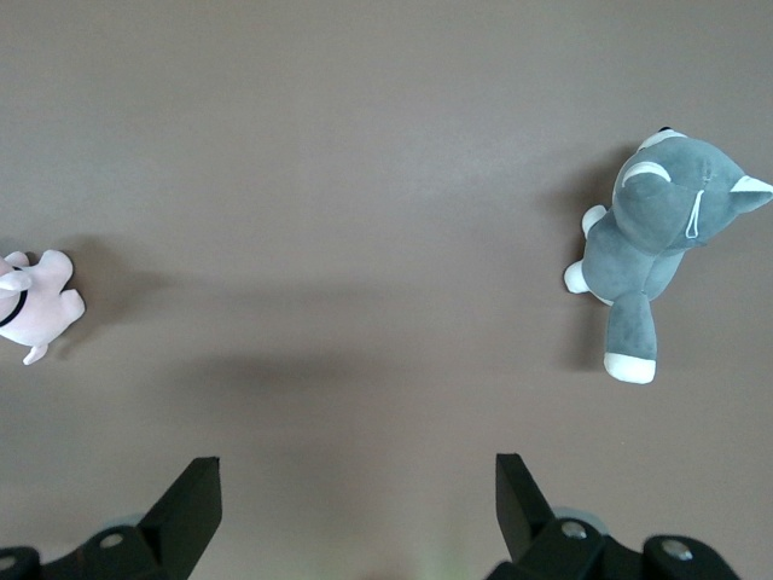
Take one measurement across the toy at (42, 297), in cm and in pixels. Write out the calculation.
True size ≈ 13.4 cm
Opposite edges: (42, 256), (42, 357)
Size in the image = 357 − 256 = 101 px
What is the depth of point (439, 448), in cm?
64.9
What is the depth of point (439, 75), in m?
0.567
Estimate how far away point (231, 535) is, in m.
0.681
